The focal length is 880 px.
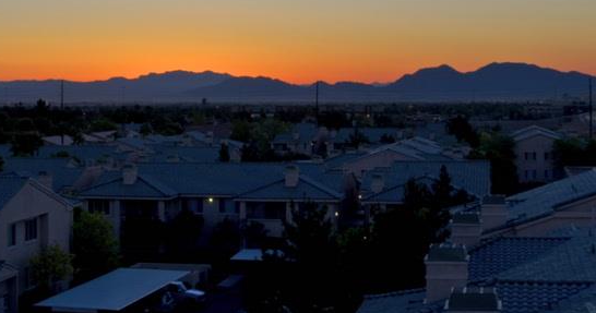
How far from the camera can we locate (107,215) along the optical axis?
43056 mm

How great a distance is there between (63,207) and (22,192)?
110 inches

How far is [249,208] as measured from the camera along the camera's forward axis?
42628 mm

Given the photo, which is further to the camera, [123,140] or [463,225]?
[123,140]

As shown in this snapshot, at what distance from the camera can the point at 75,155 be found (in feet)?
193

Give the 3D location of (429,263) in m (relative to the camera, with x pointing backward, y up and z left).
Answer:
(-14.48, -1.78, -2.19)

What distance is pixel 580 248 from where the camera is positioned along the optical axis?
58.9ft

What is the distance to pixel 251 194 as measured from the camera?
4240 centimetres

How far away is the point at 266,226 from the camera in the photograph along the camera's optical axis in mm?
42097

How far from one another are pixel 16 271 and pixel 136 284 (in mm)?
4087

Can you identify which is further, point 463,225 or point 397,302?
point 463,225

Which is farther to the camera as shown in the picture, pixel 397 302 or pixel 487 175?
pixel 487 175

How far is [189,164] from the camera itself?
4733 cm

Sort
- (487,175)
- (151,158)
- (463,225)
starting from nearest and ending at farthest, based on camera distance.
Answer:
(463,225) → (487,175) → (151,158)

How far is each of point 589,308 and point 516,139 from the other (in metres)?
57.9

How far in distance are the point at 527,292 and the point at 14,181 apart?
22.5m

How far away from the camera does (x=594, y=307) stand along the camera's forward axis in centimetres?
1179

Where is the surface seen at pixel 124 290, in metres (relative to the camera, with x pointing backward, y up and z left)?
(-29.80, -4.48, 5.75)

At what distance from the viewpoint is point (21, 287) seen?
31893 mm

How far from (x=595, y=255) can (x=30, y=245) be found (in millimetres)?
22170

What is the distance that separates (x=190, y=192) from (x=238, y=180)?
8.86ft

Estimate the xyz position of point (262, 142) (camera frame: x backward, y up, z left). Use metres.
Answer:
(-79.47, 1.28, 3.16)

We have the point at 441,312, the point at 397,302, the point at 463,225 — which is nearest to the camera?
the point at 441,312
